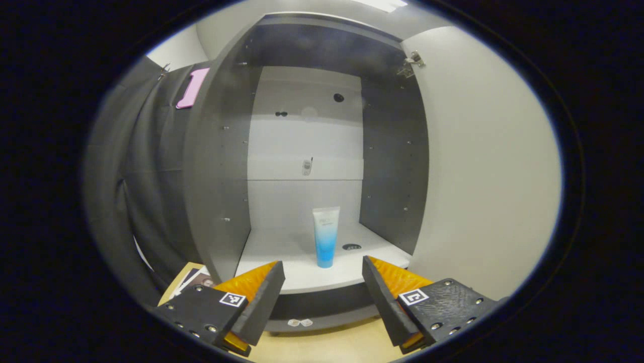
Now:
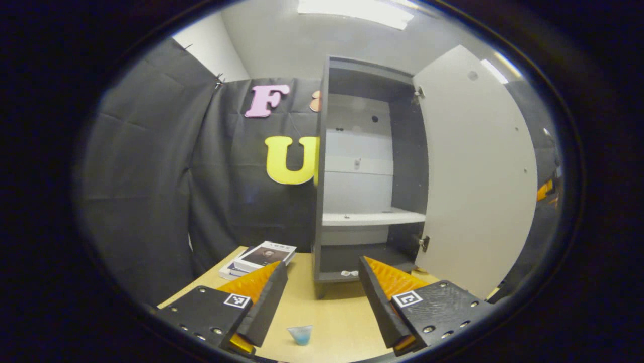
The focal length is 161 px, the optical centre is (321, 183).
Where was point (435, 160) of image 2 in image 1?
[444, 176]
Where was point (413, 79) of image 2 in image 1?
[402, 44]
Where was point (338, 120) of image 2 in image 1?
[280, 101]
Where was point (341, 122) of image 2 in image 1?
[285, 104]
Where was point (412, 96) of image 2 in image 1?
[401, 65]
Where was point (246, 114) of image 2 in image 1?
[178, 105]
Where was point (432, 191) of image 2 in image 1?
[429, 229]
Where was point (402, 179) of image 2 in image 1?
[375, 190]
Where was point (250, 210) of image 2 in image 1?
[186, 226]
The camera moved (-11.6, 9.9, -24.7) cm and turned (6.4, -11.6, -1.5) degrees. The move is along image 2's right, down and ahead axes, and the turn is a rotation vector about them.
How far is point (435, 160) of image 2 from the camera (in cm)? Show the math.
Same point in image 1: (444, 176)
Lens distortion: too large to triangulate
Estimated depth: about 41.7 cm
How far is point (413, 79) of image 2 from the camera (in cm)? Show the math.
Same point in image 1: (402, 44)
Lens distortion: too large to triangulate
Estimated depth: about 45.1 cm
